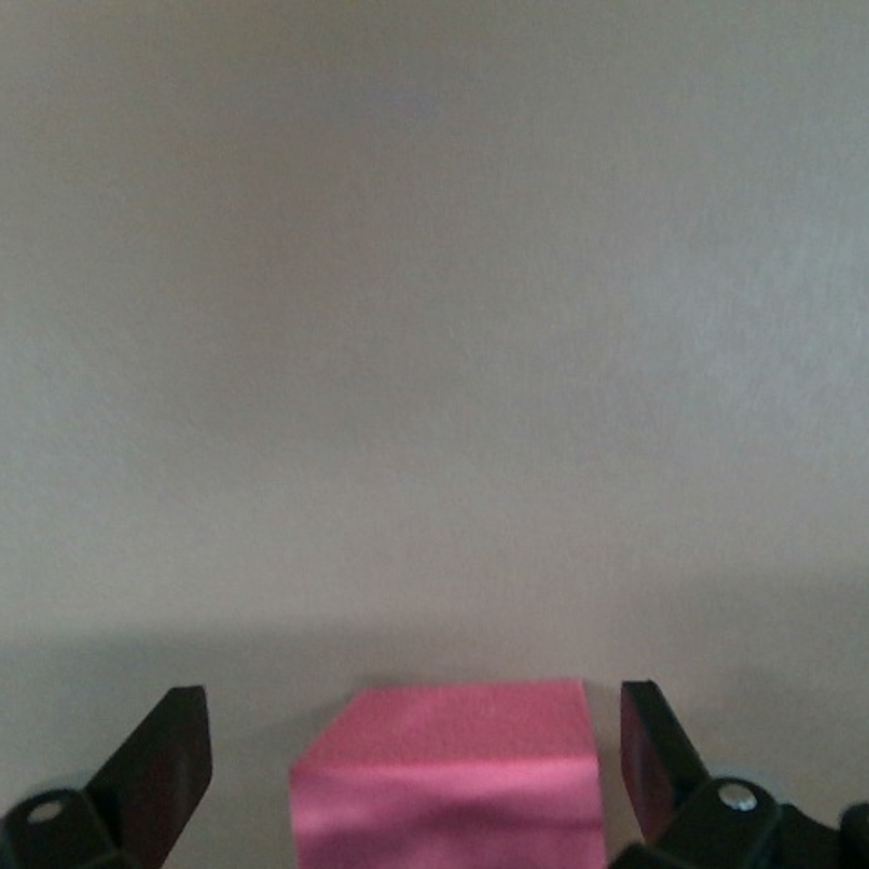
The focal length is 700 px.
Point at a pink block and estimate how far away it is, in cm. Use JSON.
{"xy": [429, 777], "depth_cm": 13.5}
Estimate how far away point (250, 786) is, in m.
0.199
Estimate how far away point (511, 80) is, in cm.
20.3
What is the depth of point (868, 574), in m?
0.183
